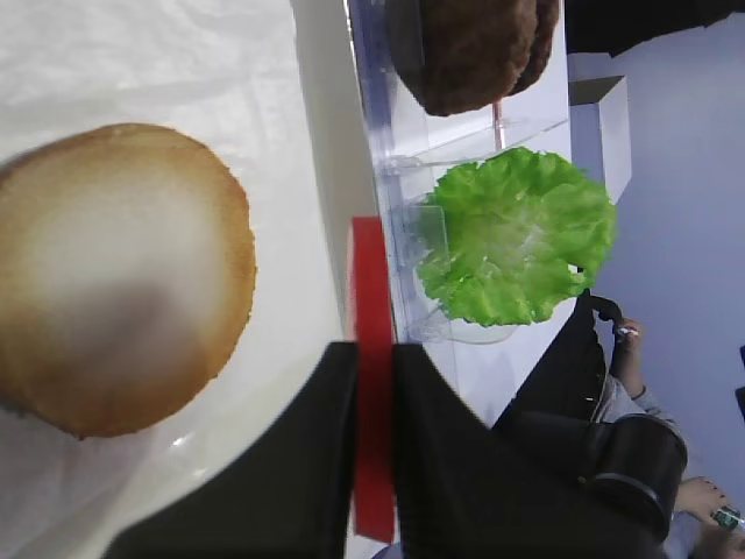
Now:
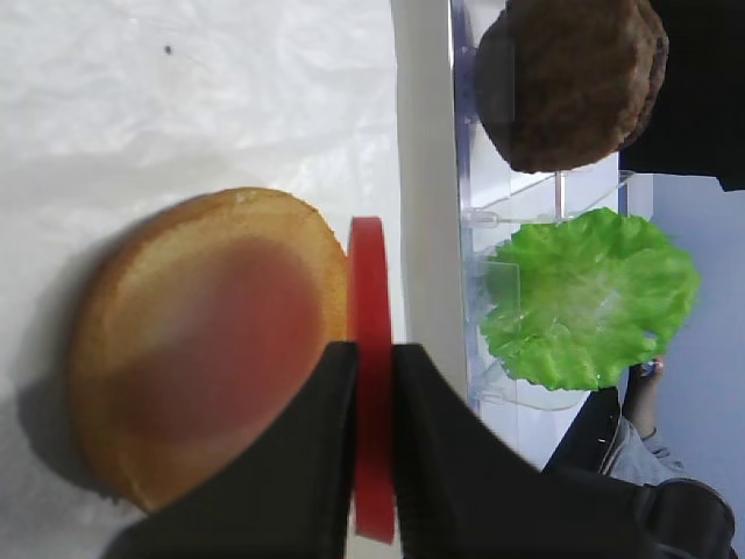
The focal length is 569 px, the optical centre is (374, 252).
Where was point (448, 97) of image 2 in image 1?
[347, 41]
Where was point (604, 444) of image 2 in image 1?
[592, 402]
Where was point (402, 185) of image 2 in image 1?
[312, 131]
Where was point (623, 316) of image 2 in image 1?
[548, 251]
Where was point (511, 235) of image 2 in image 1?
[438, 180]
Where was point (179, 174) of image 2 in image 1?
[58, 111]
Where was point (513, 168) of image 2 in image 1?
[428, 112]
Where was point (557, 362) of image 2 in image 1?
[490, 300]
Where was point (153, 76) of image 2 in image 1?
[21, 18]
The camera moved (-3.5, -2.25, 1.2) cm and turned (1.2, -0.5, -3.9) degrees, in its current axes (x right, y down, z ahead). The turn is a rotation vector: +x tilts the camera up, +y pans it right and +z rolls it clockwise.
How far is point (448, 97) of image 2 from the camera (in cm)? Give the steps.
In image 1: (347, 41)
Lens distortion: small
Without the rotation = (347, 41) rotated by (-1.2, 0.5, 3.9) degrees = (366, 53)
Parallax in x = 366 - 448 = -82 px
Pixels from centre = 366 - 374 = -8 px
Depth = (focal length * move right - pixels from centre * move ahead) / parallax = (569 * (-3.5) - (-8) * 1.2) / (-82) = (-1991.5 - (-9.6)) / (-82) = -1981.9 / (-82) = 24.2 cm
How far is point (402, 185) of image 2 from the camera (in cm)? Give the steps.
In image 1: (312, 131)
Lens distortion: small
Without the rotation = (312, 131) rotated by (-1.2, 0.5, 3.9) degrees = (325, 140)
Parallax in x = 325 - 402 = -77 px
Pixels from centre = 325 - 374 = -49 px
Depth = (focal length * move right - pixels from centre * move ahead) / parallax = (569 * (-3.5) - (-49) * 1.2) / (-77) = (-1991.5 - (-58.8)) / (-77) = -1932.7 / (-77) = 25.1 cm
